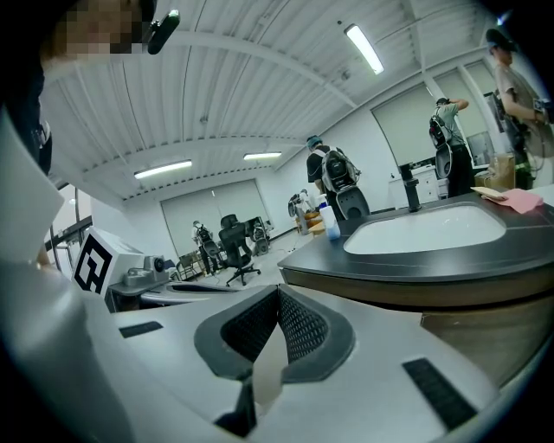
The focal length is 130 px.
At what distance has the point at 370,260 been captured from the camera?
0.245m

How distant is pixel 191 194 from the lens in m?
3.703

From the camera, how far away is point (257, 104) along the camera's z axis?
1883 millimetres

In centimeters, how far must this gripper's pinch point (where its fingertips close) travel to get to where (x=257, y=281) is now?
213.2

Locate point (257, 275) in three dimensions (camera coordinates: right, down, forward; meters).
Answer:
(-0.374, 0.991, 2.229)

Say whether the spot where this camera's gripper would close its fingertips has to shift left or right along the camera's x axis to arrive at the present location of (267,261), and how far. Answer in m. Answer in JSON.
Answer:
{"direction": "left", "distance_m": 0.238}

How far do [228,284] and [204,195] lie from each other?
9.905 feet

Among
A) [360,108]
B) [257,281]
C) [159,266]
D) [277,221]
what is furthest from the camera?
[277,221]

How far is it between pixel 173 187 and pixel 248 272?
344.1cm

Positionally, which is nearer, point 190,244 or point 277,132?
point 277,132

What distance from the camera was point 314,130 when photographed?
3.393 meters

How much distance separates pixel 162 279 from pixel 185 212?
14.395 feet

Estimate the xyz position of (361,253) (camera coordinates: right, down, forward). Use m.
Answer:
(0.212, 0.084, 0.297)

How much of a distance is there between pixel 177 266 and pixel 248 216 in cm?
277.1

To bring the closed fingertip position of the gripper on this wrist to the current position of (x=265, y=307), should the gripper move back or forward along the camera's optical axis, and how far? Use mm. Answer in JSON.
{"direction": "back", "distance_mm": 22}

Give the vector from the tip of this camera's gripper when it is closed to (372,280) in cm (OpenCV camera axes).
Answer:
(17.9, 5.8, 9.0)

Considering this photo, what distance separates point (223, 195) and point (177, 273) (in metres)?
2.812

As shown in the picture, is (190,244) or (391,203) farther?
(190,244)

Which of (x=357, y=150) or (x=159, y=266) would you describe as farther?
(x=357, y=150)

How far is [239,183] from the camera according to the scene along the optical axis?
4.550m

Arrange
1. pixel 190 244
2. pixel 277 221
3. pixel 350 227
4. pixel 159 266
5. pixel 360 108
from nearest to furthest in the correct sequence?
1. pixel 159 266
2. pixel 350 227
3. pixel 360 108
4. pixel 190 244
5. pixel 277 221

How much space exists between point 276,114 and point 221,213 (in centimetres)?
327.0

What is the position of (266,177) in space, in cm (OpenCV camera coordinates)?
(-48.4, -168.7, 504.0)

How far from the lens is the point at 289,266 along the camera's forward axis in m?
0.396

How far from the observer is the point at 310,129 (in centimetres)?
332.5

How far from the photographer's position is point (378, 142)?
8.017 feet

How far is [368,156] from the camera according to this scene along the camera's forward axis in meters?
2.740
